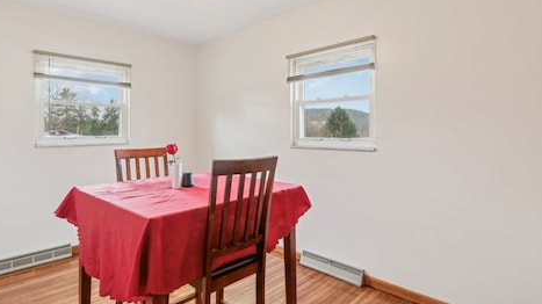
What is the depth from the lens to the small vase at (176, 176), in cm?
194.5
